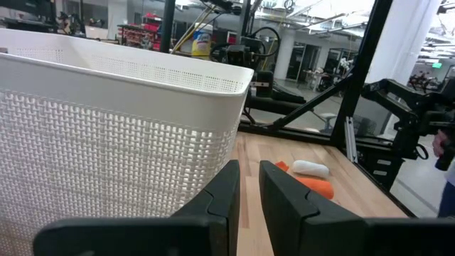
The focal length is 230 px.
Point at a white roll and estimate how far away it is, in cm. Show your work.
Location: (303, 167)
Edge pixels: (293, 165), (329, 172)
Size in pixels = √((329 − 293)² + (172 − 165)²) = 37 px
Real size ≈ 10.0 cm
Depth = focal length × real size ÷ size in pixels = 230 × 10.0 ÷ 37 = 62.2 cm
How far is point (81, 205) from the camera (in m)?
0.183
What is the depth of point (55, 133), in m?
0.156
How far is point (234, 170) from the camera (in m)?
0.092
